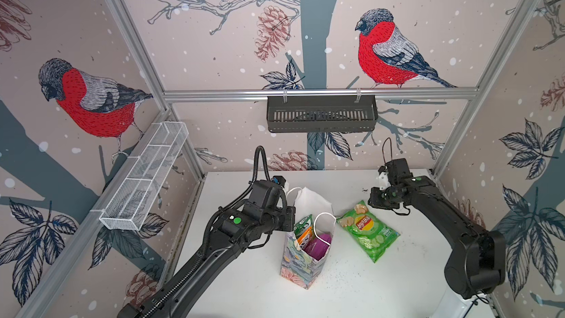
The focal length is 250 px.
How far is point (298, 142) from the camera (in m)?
1.153
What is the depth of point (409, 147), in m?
1.169
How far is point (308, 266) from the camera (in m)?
0.714
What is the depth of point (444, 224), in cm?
54.7
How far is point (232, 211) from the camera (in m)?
0.524
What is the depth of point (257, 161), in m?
0.562
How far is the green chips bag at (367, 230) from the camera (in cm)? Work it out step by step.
Edges: (346, 210), (388, 249)
Physical size ≈ 21.5 cm
Apparent size = sqrt((388 - 346)^2 + (249 - 210)^2) = 57 px
Distance from the camera = focal length * physical size / apparent size = 250 * 21.5 / 57 = 94.3 cm
